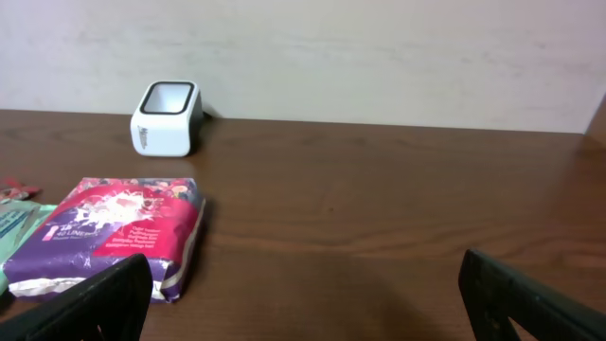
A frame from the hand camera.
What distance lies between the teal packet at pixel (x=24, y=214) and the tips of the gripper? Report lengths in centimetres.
34.9
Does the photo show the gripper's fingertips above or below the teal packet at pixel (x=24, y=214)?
below
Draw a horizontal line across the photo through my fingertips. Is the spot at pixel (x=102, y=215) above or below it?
above
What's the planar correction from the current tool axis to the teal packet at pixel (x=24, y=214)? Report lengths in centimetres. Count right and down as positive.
(-27.9, 9.8)
